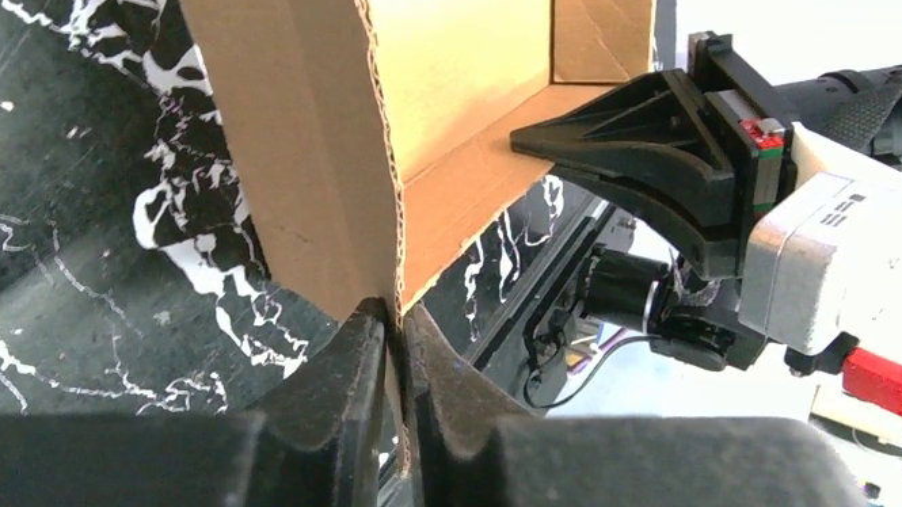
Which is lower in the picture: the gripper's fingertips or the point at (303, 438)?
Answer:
The point at (303, 438).
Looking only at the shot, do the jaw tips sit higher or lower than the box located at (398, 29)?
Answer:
Lower.
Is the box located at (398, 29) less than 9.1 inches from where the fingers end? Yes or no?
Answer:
Yes.
